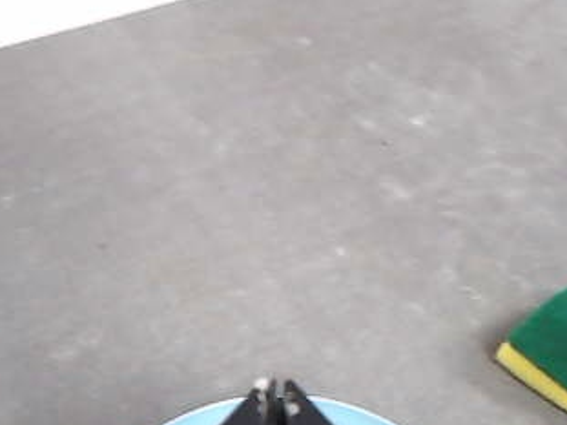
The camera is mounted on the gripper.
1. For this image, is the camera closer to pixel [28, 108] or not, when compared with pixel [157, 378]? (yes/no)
no
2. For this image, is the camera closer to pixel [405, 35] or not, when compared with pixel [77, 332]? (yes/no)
no
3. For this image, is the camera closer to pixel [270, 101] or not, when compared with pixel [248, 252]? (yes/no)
no
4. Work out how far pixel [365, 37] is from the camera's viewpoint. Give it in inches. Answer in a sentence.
Relative to the camera, pixel [365, 37] sits at a depth of 30.0 inches.
